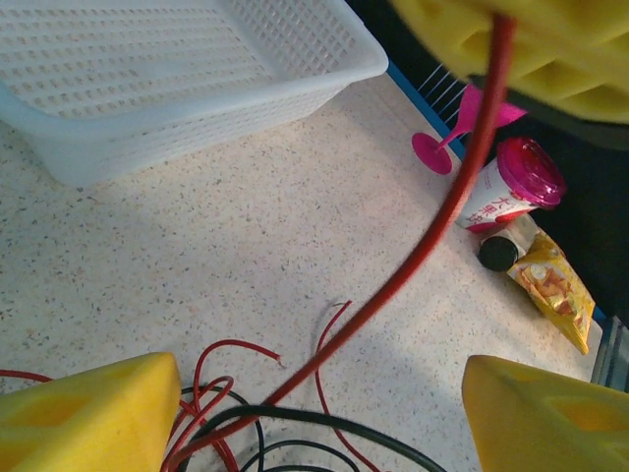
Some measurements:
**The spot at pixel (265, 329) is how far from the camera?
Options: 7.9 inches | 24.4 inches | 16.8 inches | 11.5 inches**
11.5 inches

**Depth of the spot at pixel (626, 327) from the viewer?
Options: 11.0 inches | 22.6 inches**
22.6 inches

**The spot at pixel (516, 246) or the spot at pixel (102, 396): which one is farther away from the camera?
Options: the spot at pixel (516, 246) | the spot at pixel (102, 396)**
the spot at pixel (516, 246)

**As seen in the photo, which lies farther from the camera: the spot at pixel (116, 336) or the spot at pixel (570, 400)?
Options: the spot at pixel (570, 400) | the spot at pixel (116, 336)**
the spot at pixel (116, 336)

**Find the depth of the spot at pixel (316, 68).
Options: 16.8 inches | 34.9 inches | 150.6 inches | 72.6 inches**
16.8 inches

